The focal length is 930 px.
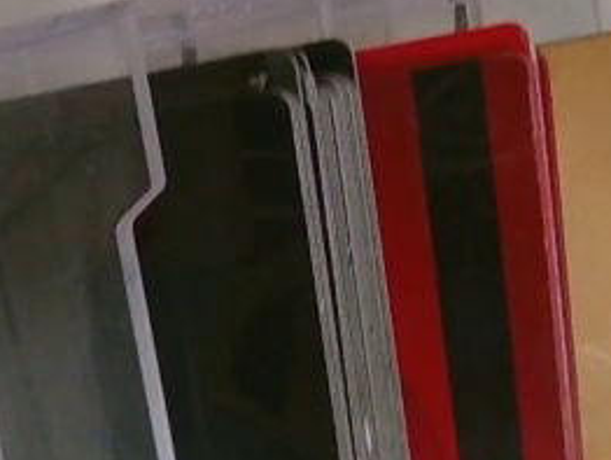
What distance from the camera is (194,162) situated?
120mm

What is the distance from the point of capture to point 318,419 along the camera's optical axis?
4.47 inches

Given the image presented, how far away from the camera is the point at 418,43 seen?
0.526ft

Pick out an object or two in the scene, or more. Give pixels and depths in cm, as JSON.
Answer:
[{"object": "credit cards", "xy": [479, 300], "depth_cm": 16.1}]

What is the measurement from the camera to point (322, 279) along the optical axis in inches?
4.54

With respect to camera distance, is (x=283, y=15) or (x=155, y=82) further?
(x=283, y=15)

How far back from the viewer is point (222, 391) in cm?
11.7

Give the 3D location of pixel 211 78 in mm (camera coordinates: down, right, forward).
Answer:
(-19, -12, 120)

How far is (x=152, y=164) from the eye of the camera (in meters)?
0.116

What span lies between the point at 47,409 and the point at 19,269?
21mm

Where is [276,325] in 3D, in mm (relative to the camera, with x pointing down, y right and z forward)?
(12, -4, 115)

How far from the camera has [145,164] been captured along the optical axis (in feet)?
0.383

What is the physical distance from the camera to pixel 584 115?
0.174 metres

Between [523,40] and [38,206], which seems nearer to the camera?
[38,206]

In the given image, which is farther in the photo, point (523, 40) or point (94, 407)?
point (523, 40)

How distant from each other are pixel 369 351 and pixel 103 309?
0.036 metres

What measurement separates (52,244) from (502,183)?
0.247ft

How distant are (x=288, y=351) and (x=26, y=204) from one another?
0.043 metres
